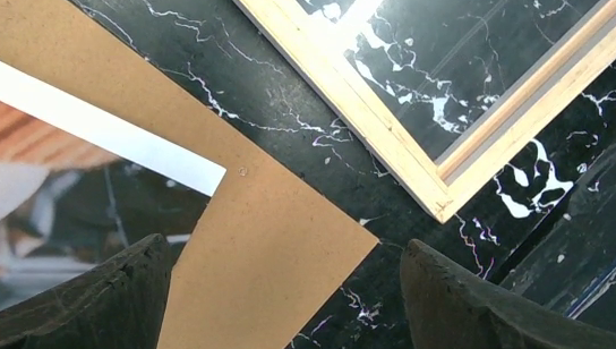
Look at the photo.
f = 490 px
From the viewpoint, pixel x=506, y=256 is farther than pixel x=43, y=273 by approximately 3 inches.
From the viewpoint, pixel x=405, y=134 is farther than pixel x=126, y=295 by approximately 6 inches.
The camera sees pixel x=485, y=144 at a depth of 10 inches.
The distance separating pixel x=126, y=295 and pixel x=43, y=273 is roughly 6 inches.
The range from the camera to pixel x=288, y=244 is 10 inches.
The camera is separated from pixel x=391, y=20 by 10 inches.
